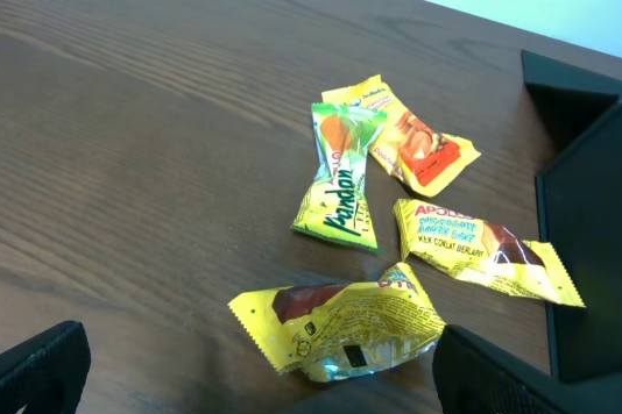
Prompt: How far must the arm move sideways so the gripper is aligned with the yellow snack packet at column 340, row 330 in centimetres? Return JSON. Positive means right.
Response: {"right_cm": 4.0}

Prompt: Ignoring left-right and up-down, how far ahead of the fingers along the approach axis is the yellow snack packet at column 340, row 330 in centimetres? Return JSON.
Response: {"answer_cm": 6.7}

